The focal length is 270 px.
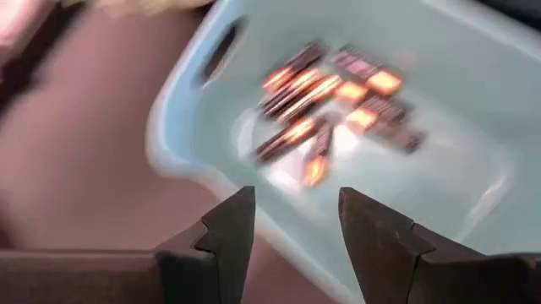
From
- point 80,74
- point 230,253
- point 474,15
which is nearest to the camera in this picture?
point 230,253

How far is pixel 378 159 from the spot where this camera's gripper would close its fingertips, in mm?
107

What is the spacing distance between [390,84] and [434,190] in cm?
8.0

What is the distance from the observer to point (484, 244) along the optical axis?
173 millimetres

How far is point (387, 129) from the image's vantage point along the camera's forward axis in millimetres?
193

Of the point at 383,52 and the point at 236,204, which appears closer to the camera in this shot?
the point at 236,204

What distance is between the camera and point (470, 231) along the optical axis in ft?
0.584

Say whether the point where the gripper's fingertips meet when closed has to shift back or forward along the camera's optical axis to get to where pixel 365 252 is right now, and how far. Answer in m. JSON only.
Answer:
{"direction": "back", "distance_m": 0.028}

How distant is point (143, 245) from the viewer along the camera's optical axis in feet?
0.843

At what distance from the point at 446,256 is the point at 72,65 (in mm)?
352

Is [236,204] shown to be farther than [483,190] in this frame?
No

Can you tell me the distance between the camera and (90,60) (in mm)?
278

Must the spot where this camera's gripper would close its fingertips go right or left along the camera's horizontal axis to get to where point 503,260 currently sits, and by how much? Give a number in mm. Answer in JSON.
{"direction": "right", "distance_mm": 24}

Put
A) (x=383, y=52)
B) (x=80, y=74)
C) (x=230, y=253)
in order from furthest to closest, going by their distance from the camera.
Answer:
(x=80, y=74) → (x=383, y=52) → (x=230, y=253)

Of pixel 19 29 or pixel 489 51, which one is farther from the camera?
pixel 19 29

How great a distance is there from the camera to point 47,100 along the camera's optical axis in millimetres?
290

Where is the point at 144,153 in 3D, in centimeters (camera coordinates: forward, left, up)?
(25.9, 12.1, 0.2)

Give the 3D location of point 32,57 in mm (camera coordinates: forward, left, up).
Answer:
(296, 263, 108)

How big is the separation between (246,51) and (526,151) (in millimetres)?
194

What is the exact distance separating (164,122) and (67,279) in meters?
0.123

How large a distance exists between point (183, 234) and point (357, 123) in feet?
0.525

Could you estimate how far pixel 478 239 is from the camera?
17.5cm

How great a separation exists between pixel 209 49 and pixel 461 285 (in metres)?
0.160

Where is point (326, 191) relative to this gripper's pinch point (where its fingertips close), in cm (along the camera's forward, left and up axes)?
(9.1, -2.9, -0.7)

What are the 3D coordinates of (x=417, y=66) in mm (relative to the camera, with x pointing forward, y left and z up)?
(187, -99, 62)

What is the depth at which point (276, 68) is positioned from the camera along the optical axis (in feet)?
0.688

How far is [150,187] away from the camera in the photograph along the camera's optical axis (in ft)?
0.846
